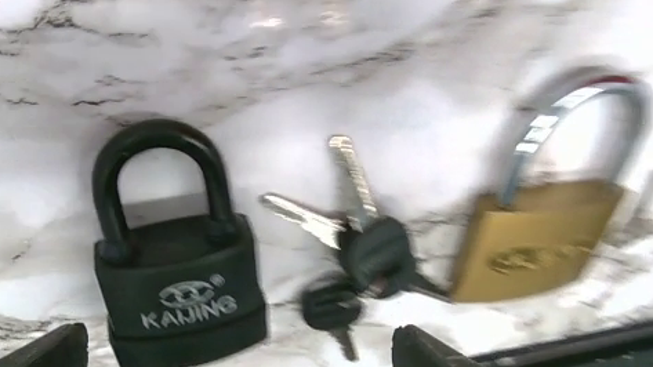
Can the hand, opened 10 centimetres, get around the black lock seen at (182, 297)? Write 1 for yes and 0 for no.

1

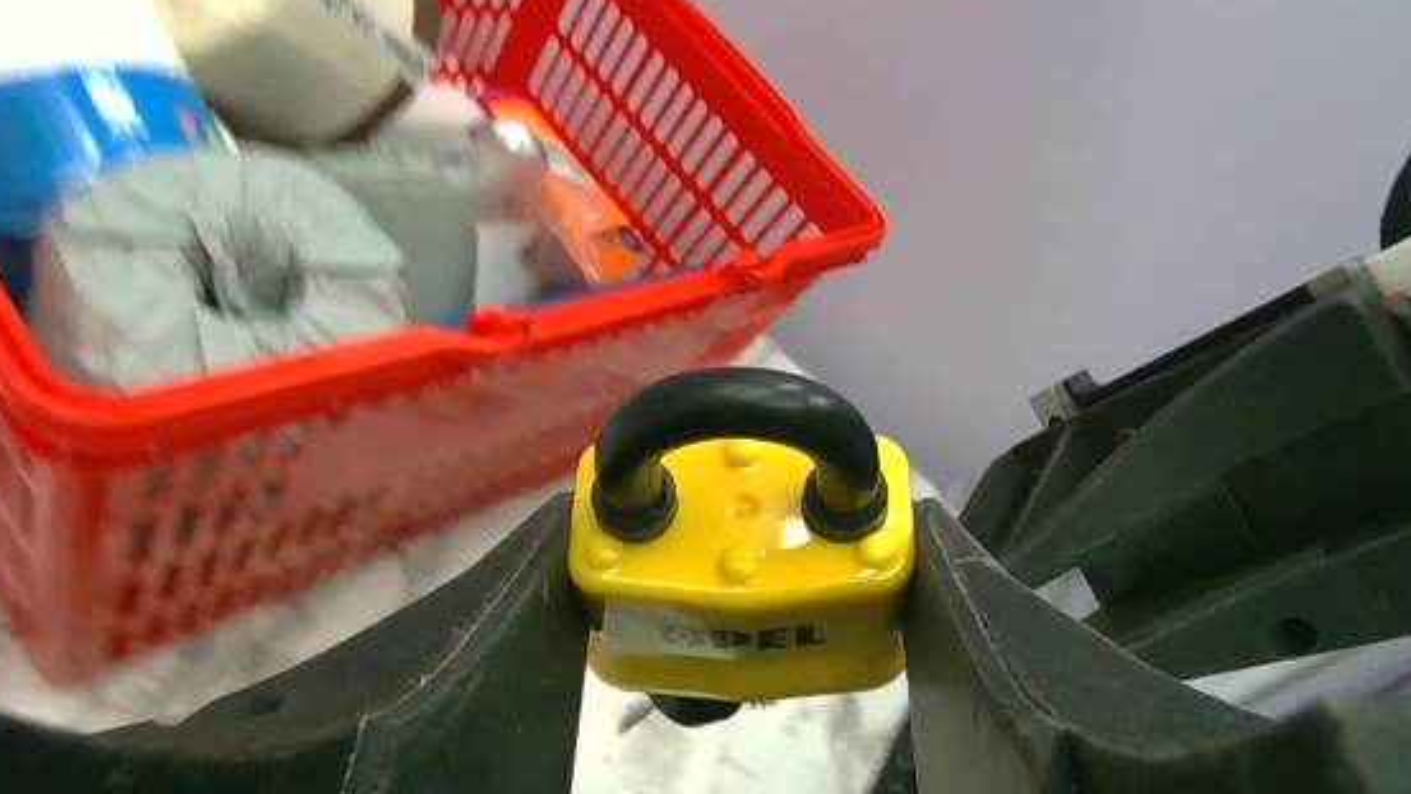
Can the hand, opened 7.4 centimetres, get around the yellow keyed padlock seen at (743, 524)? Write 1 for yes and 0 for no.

1

